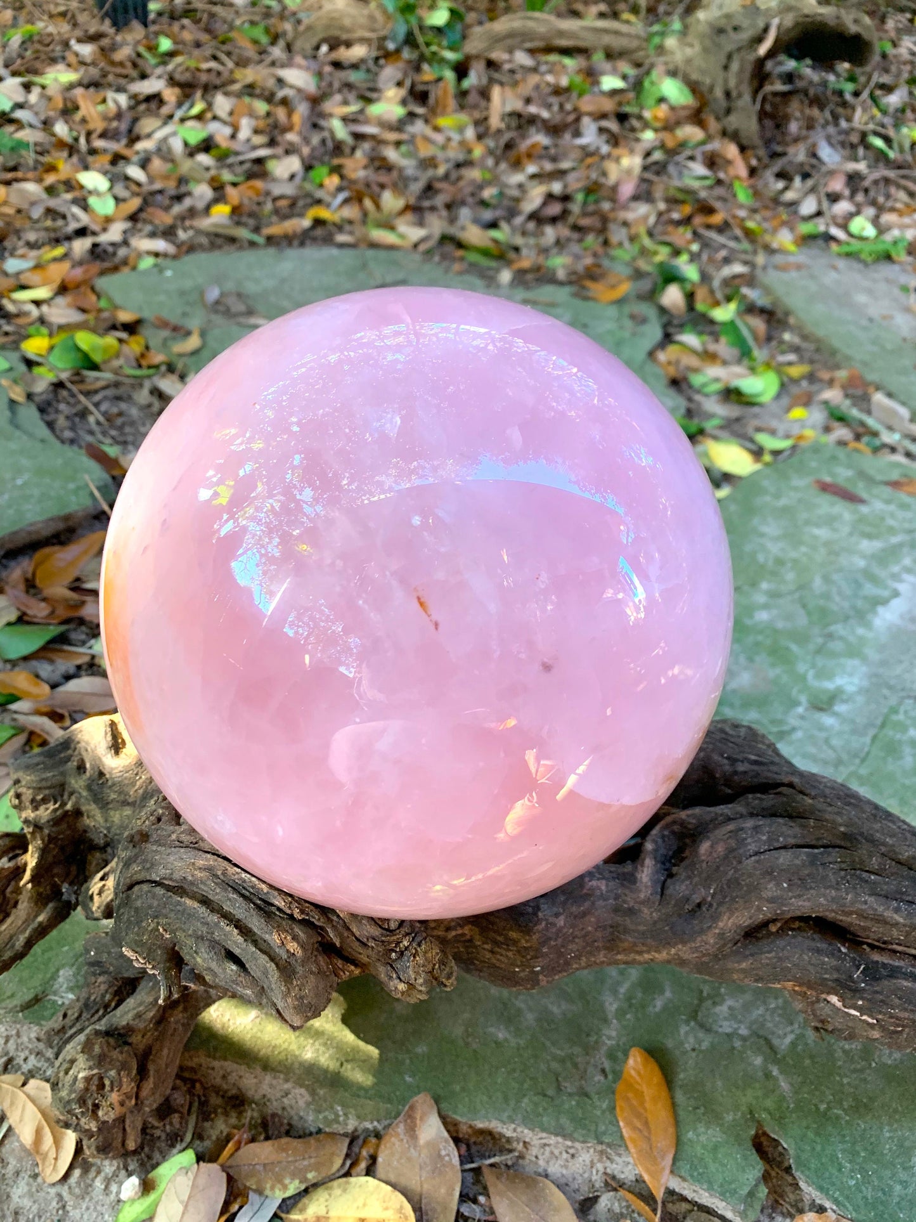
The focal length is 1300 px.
Question: the depth at the dry brown leaf at <648, 1120>?
Answer: 48.5cm.

Question: Find the depth of the rose quartz sphere at <416, 602>.
Answer: 35.5cm.

Question: Quick one: how much further out is the green stone slab at <343, 276> than point <246, 575>?
Answer: 54.0cm.

